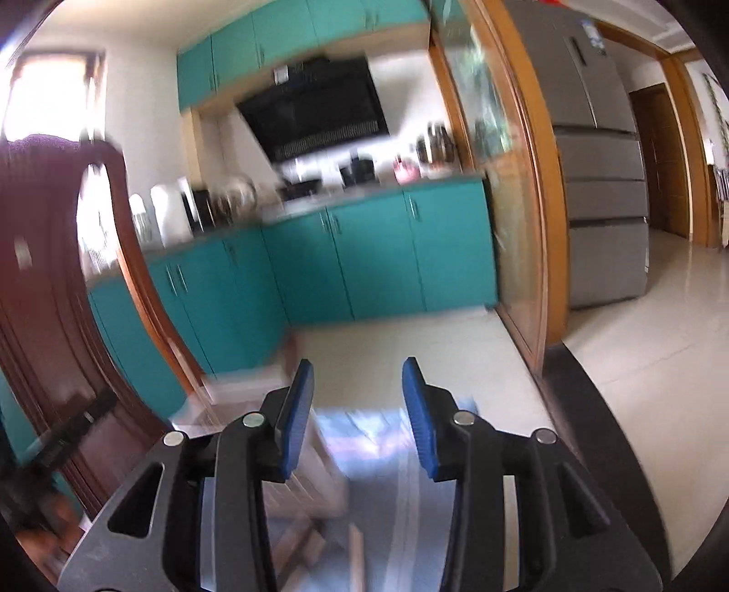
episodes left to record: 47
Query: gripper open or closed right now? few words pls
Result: open, fingers apart
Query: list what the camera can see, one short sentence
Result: Teal cabinets, a counter with pots and other kitchenware, a dark range hood, a grey fridge, a wood-framed glass panel, a dark wooden chair, a white container and black gripper fingers.
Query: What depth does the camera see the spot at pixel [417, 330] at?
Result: 153 centimeters
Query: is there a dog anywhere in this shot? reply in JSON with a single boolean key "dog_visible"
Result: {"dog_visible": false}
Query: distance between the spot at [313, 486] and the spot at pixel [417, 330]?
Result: 133 centimeters
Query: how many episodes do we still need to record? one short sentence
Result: There are 47 episodes left to record.
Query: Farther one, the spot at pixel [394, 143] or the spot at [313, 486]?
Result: the spot at pixel [394, 143]
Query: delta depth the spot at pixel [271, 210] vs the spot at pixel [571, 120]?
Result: 85 centimeters
